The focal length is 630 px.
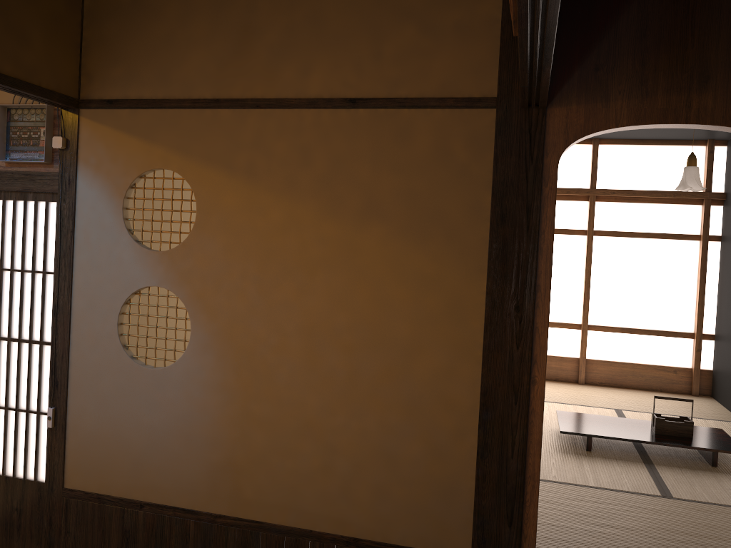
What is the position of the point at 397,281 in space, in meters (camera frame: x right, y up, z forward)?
(0.15, -0.12, 2.90)

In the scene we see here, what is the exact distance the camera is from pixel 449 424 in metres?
2.85

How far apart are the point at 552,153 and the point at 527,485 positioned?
1.45 m

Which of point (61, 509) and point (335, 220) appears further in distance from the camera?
point (61, 509)

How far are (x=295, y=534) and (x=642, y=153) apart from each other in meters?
9.58

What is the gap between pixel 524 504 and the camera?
277 cm

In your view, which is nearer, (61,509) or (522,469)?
(522,469)

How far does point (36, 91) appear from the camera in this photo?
3022mm

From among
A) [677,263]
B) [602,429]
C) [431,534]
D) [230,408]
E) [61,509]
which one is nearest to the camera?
[431,534]

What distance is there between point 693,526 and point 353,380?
196cm

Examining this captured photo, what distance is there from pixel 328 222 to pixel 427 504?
53.8 inches

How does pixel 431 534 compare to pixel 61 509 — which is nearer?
pixel 431 534

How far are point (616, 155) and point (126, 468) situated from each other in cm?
965

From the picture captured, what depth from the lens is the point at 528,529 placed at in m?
2.77

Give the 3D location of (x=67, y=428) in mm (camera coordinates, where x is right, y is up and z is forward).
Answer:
(-1577, -915, 3348)

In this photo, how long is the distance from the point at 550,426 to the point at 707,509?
1574mm

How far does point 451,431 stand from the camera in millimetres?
2846

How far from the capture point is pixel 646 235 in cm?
655

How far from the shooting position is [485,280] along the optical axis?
9.20 feet

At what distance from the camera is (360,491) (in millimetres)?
2952

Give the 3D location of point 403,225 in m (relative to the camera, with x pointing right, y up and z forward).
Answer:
(0.17, 0.14, 2.89)

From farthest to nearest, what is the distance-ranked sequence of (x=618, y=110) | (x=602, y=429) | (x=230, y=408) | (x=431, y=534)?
1. (x=602, y=429)
2. (x=230, y=408)
3. (x=431, y=534)
4. (x=618, y=110)

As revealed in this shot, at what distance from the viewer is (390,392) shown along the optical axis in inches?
115
